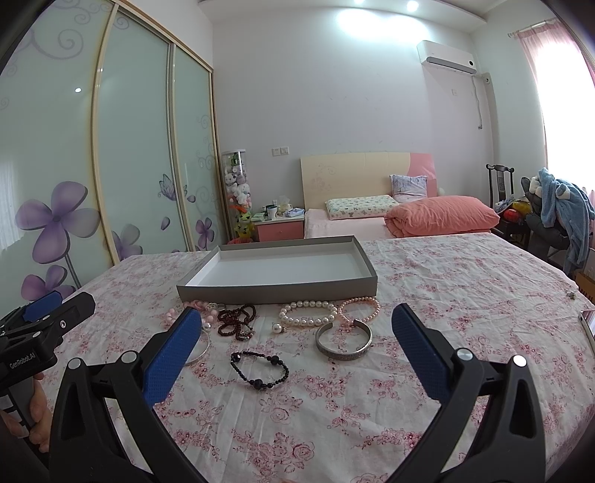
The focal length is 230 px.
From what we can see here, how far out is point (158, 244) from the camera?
1.318m

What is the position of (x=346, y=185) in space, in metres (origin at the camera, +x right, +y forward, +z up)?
(0.502, 2.270, 0.566)

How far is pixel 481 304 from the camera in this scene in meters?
0.253

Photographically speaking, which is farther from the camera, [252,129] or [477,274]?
[252,129]

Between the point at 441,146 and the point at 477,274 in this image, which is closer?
the point at 477,274

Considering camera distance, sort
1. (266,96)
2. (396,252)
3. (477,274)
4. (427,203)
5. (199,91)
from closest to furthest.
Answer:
1. (477,274)
2. (396,252)
3. (427,203)
4. (199,91)
5. (266,96)

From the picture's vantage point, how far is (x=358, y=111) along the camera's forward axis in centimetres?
209.3

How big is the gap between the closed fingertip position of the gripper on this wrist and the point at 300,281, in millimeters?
276

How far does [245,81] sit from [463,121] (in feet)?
8.666

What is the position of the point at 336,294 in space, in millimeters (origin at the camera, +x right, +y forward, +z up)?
(57, 329, -78)

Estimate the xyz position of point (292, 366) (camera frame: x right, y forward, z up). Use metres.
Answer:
(-0.006, 0.221, -0.135)

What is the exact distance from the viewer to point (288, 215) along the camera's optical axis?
2.211 metres

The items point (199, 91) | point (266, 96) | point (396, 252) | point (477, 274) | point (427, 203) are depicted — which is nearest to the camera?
point (477, 274)

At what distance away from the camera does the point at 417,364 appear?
0.246 ft

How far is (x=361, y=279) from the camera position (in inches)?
12.59

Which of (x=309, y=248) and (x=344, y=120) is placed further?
(x=344, y=120)

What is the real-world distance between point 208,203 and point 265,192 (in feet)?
2.083

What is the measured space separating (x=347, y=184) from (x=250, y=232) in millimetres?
1103

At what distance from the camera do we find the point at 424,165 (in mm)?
2143

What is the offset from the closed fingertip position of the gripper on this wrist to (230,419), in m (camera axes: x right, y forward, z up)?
(-0.062, 0.026, -0.126)

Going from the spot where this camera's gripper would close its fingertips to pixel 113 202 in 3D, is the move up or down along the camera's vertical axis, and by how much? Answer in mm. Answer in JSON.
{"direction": "up", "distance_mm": 242}

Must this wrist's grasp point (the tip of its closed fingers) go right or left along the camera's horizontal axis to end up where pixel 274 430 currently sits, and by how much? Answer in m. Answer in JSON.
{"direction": "left", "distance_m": 0.020}

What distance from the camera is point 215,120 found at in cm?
218.7

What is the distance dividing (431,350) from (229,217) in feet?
8.602

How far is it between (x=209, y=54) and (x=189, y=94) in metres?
0.849

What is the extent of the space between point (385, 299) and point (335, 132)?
88.42 inches

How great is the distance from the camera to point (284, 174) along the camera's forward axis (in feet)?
7.713
